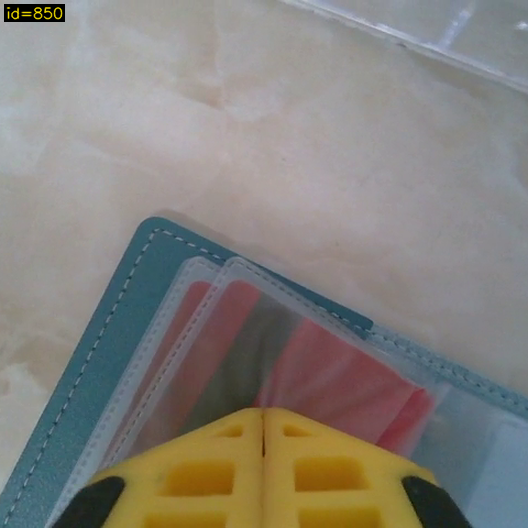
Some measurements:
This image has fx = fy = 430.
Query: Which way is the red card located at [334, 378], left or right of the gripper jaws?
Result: right
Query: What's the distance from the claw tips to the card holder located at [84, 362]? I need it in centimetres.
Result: 4.3 centimeters
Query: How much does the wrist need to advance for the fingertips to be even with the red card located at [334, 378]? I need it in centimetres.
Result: 0.8 centimeters
